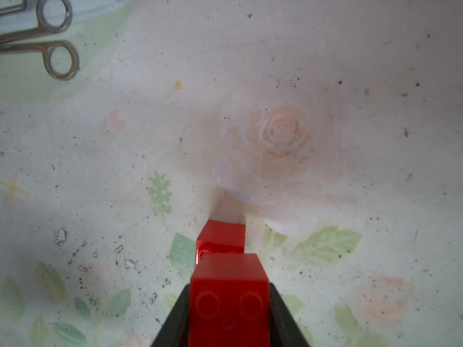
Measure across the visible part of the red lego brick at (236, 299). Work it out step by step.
True size ≈ 3.1 cm
Edge pixels: (189, 299), (269, 299)
Apparent size = 269 − 189 = 80 px
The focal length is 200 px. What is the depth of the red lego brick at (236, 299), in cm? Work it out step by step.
Depth = focal length × true size ÷ apparent size = 200 × 3.1 ÷ 80 = 7.8 cm
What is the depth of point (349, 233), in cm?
15.5
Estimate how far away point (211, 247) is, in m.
0.128
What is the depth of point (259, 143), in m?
0.154
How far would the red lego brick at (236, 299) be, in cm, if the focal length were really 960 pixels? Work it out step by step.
Depth = focal length × true size ÷ apparent size = 960 × 3.1 ÷ 80 = 37.2 cm
